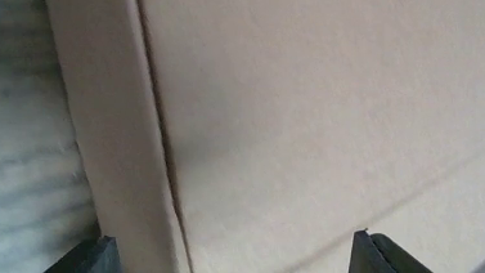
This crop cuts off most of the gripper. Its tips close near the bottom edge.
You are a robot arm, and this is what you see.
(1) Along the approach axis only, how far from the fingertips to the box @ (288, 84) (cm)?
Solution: about 4.7 centimeters
